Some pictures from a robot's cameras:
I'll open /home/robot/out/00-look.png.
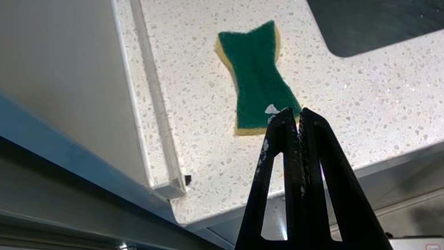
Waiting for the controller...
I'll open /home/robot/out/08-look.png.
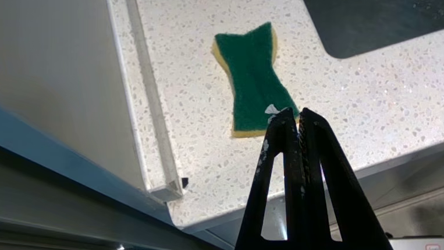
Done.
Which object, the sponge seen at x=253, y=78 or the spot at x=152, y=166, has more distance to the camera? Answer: sponge seen at x=253, y=78
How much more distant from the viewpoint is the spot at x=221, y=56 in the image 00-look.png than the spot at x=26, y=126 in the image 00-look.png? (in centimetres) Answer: 19.4
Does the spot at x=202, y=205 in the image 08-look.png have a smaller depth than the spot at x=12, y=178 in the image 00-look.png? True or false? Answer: False.
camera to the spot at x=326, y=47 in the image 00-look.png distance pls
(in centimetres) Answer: 34.0
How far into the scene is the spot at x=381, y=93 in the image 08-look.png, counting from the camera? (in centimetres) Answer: 31.3
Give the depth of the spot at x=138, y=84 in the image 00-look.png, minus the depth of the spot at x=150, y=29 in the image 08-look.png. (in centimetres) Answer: -7.1
